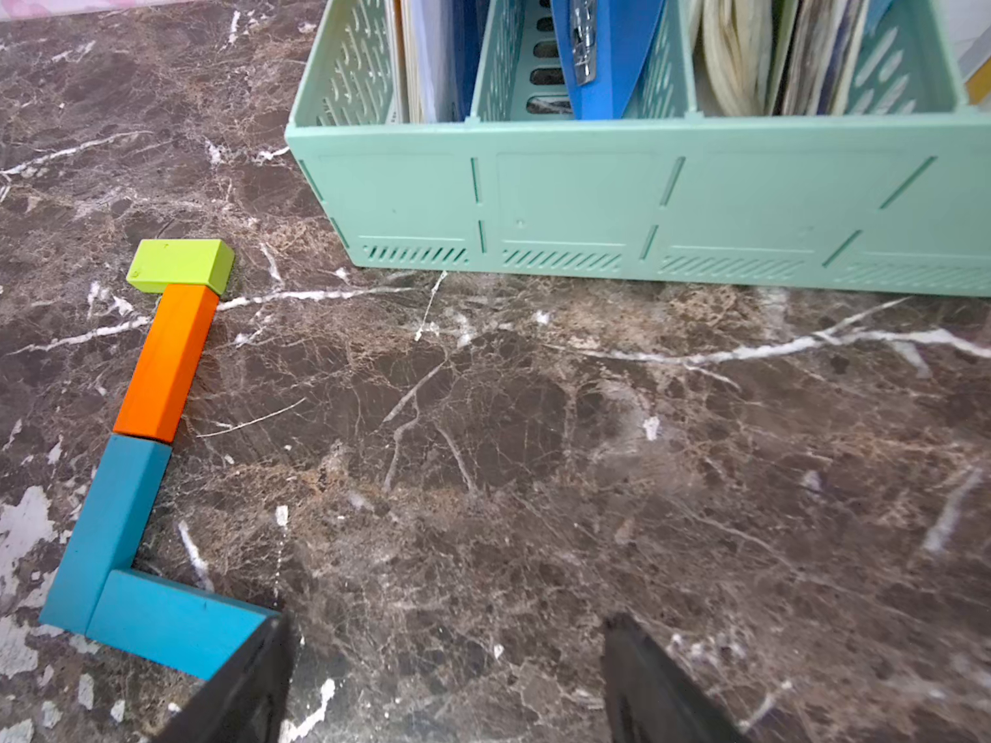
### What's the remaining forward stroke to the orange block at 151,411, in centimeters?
14.9

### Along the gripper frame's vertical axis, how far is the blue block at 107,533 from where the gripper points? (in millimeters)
down: 72

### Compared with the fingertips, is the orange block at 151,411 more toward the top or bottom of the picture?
top

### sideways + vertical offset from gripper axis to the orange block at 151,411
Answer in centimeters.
left: 16.4 / down: 3.0

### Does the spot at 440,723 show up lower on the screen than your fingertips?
yes

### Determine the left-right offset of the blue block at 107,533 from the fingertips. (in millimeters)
left: 173

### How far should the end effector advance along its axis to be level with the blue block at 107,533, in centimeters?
10.6

